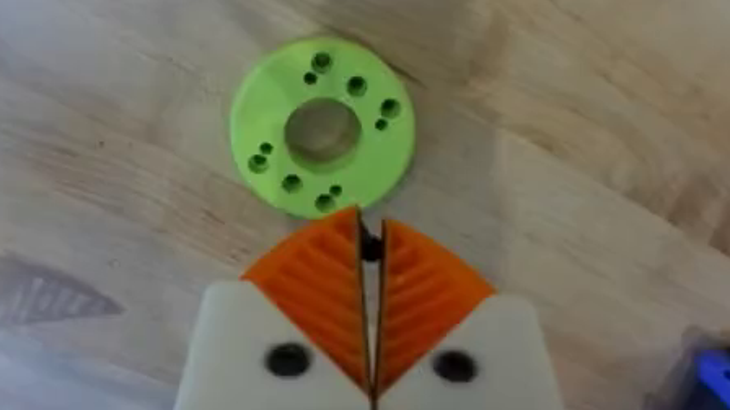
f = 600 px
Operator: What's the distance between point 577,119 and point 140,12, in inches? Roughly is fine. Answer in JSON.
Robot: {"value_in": 9}
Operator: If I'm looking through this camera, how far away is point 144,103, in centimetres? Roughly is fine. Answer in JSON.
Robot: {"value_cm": 29}
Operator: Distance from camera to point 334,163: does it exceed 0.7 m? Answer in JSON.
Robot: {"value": false}
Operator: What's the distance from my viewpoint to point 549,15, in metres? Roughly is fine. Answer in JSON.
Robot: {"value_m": 0.29}
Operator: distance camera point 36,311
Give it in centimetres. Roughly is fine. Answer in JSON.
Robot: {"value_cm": 33}
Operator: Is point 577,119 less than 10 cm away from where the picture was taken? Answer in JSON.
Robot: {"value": false}
